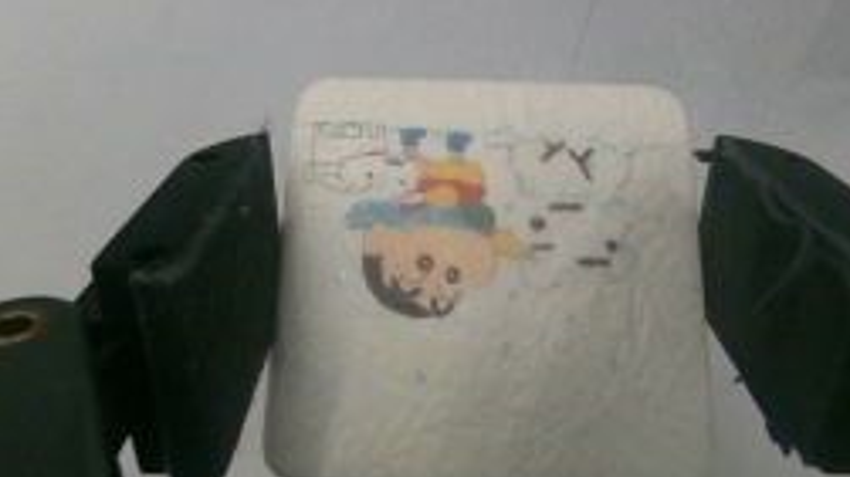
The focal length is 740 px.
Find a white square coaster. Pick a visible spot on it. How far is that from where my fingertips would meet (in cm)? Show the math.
Where the fingertips would meet: at (473, 229), depth ≈ 10.8 cm
White square coaster: at (492, 356), depth ≈ 8.8 cm
Ahead = object depth − fingertip depth = 8.8 − 10.8 = -2.0 cm
Right of the fingertips ≈ 0.1 cm
Down from the fingertips ≈ 1.6 cm
Total distance = √(ahead² + right² + down²) = √((-2.0)² + 0.1² + 1.6²) = 2.6 cm
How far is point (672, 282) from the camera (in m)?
0.091
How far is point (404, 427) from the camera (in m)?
0.085
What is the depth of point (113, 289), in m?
0.071
